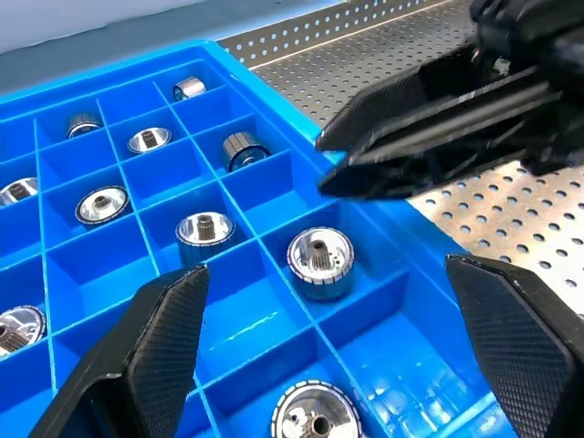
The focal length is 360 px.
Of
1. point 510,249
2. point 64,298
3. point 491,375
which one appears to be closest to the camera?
point 491,375

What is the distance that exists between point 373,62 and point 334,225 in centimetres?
29.6

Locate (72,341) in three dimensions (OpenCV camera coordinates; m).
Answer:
(-0.100, 0.054, 0.162)

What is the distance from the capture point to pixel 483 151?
11.2 cm

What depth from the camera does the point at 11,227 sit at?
226mm

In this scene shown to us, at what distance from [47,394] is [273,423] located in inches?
4.47

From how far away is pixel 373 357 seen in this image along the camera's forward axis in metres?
0.175

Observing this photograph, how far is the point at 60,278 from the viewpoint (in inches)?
7.63

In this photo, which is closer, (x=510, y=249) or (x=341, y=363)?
(x=341, y=363)

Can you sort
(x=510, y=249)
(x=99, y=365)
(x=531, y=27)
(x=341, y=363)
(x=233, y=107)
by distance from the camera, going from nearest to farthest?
(x=99, y=365) < (x=531, y=27) < (x=341, y=363) < (x=510, y=249) < (x=233, y=107)

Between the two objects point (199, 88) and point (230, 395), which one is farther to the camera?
point (199, 88)

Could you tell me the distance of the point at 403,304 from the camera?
0.603 feet

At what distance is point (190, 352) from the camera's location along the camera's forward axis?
86 mm

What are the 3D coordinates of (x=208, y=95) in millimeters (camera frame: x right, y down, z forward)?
(-68, -103, 291)

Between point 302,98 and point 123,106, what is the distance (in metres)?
0.165

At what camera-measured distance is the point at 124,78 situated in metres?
0.304

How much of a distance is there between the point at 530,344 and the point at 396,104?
0.117 metres

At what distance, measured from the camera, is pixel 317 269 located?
18.3cm

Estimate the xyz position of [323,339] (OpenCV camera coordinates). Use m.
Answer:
(0.013, 0.050, 0.153)

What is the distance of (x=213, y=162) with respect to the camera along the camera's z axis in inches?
10.54

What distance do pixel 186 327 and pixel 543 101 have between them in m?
0.117

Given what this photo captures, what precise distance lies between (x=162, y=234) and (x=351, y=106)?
5.35 inches

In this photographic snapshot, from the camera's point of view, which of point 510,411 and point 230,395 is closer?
point 510,411
